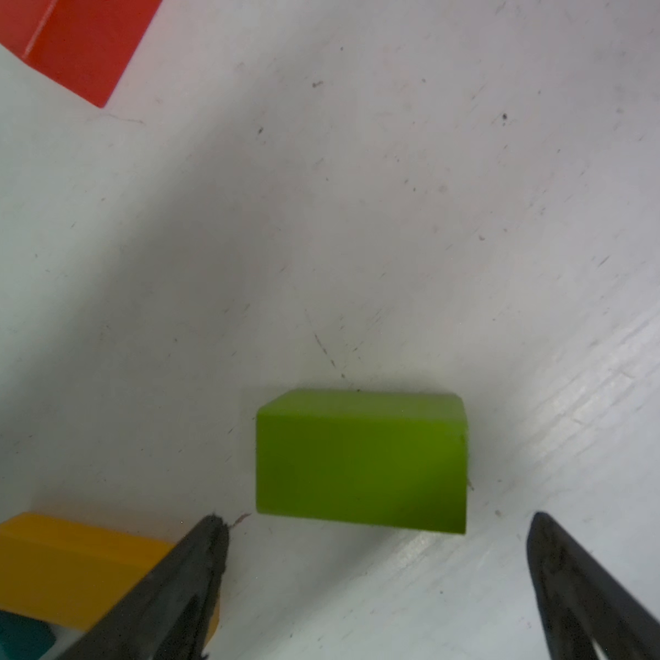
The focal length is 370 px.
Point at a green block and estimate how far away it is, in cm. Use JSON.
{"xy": [362, 457], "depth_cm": 10.3}
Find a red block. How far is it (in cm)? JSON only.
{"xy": [76, 39], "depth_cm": 12.0}
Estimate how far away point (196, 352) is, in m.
0.14
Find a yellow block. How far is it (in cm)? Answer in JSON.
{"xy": [61, 567], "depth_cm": 13.9}
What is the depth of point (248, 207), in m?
0.14
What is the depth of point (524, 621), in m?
0.13
